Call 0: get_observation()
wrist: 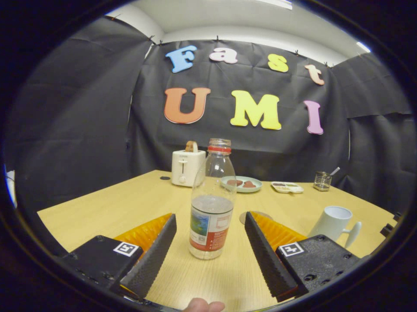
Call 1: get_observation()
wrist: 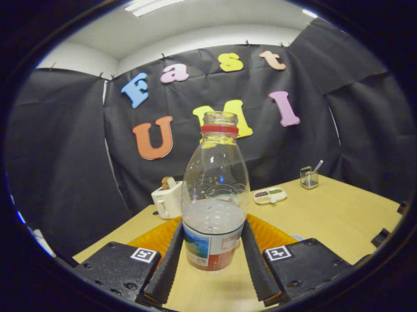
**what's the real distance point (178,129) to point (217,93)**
40.6 cm

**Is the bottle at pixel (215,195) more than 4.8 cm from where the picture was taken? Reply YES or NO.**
YES

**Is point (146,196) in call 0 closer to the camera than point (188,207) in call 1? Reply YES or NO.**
NO

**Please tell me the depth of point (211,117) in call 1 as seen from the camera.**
10.5 cm

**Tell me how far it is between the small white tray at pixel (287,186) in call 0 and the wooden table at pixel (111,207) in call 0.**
72.1 cm

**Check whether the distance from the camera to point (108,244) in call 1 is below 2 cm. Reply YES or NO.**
NO

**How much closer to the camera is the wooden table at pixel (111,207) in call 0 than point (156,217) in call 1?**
33.3 cm

